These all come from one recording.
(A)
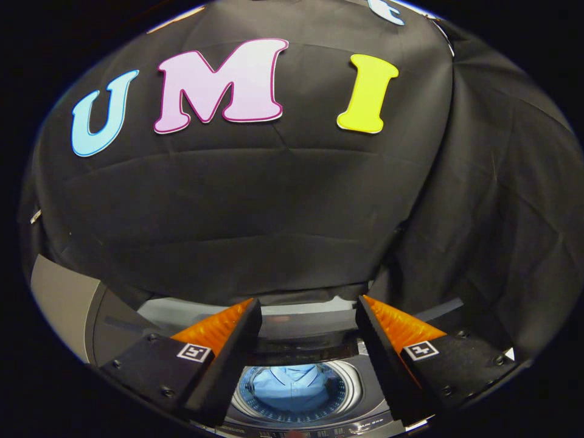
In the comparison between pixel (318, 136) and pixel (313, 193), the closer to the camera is pixel (318, 136).
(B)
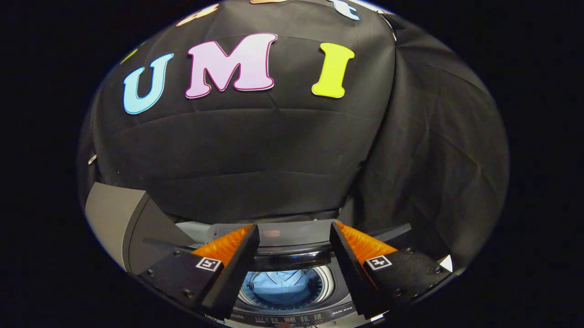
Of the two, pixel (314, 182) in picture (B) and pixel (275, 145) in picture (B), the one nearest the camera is pixel (275, 145) in picture (B).
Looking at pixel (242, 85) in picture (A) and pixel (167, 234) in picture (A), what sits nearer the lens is pixel (242, 85) in picture (A).
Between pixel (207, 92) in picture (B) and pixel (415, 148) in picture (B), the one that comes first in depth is pixel (207, 92) in picture (B).
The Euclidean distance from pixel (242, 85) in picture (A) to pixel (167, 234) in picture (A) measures 557 millimetres.
